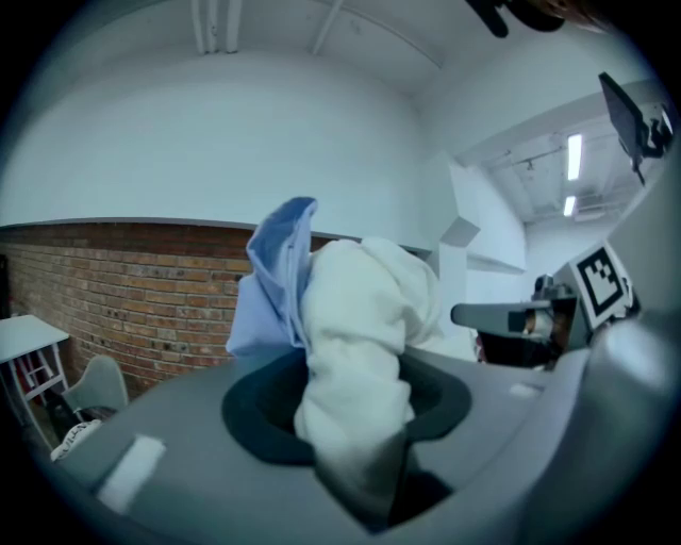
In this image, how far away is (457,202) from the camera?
84.9cm

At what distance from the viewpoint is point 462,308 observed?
0.155 metres

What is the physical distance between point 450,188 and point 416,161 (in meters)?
0.370

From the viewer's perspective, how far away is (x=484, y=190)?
1736 mm

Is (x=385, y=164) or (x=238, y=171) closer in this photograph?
(x=238, y=171)

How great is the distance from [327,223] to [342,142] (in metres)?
0.511

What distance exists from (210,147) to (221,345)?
914 mm

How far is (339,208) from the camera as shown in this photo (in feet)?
2.453

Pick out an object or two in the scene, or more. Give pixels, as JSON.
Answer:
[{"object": "lavender cloth", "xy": [275, 287]}, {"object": "garment", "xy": [355, 331]}]

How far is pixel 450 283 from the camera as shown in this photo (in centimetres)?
101.1

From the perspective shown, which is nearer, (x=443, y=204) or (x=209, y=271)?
(x=209, y=271)

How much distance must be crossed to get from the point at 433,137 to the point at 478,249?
1.171m

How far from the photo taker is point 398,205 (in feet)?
2.999

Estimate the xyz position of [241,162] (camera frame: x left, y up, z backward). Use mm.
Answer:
(442, 453, -562)

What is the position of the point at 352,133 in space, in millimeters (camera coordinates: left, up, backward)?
(-63, 802, -810)

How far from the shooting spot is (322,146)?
726 millimetres

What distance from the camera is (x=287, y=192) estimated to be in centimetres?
64.7

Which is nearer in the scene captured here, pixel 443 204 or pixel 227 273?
pixel 227 273
